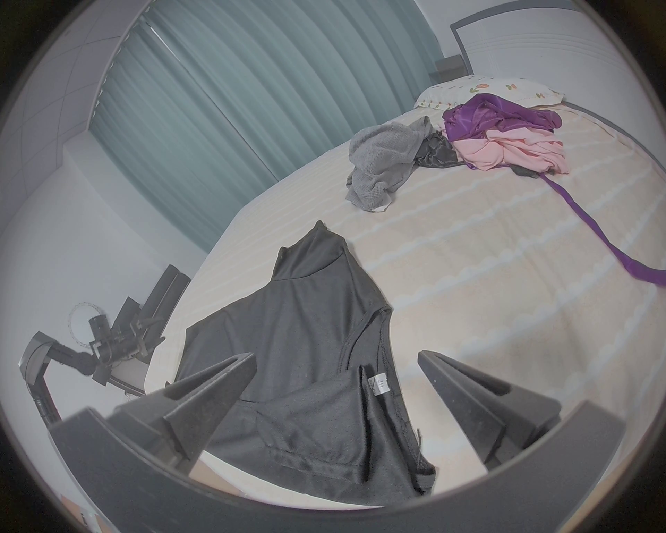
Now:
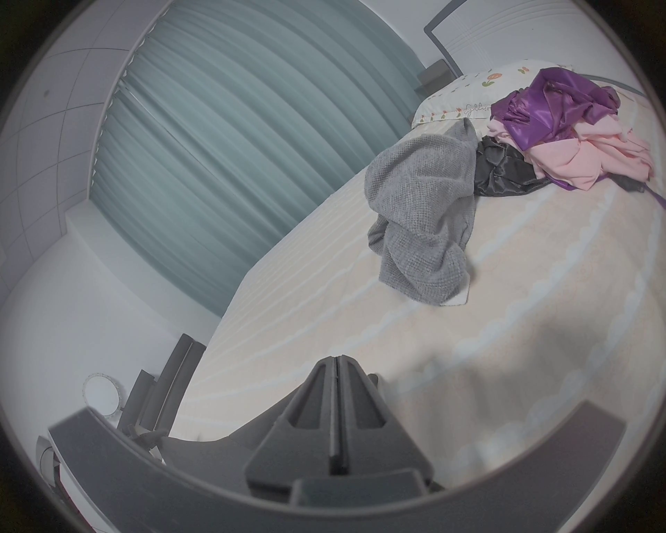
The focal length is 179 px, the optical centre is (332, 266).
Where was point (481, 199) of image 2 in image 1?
[418, 167]
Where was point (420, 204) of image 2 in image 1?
[371, 160]
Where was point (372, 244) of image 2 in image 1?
[348, 184]
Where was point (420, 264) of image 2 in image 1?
[363, 187]
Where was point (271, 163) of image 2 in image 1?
[279, 111]
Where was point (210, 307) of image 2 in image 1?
[196, 241]
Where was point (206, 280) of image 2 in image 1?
[198, 215]
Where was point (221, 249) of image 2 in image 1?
[218, 185]
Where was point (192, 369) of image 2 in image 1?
[176, 298]
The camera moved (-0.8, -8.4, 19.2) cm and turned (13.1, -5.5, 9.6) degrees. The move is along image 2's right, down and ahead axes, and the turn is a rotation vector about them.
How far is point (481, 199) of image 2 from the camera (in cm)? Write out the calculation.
Match in image 1: (418, 167)
Lens distortion: too large to triangulate
Depth by eye ≈ 20.5 cm
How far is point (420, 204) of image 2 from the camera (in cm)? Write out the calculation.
Match in image 1: (371, 160)
Lens distortion: too large to triangulate
Depth by eye ≈ 16.3 cm
